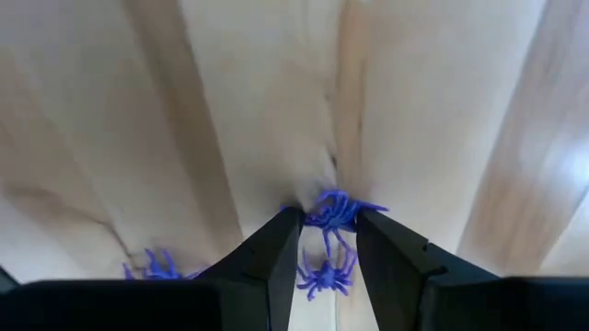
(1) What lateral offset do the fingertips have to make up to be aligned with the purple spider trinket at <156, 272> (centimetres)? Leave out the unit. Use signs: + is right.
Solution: -7.0
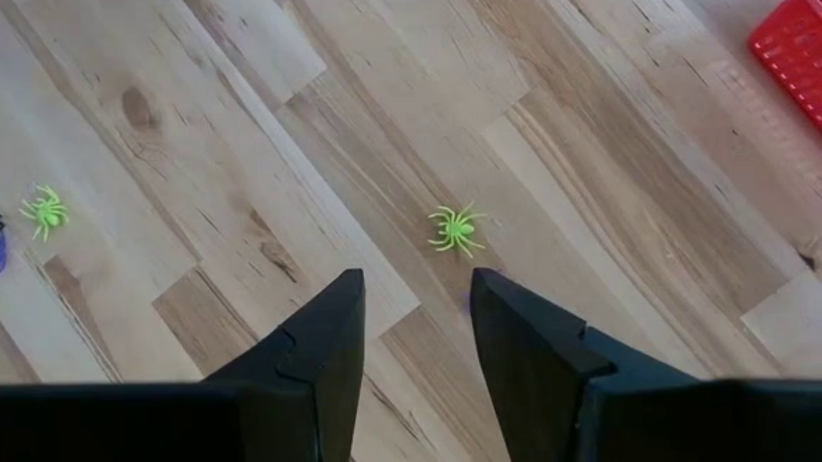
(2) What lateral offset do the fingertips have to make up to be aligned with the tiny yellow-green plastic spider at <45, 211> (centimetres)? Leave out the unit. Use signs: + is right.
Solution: -22.6
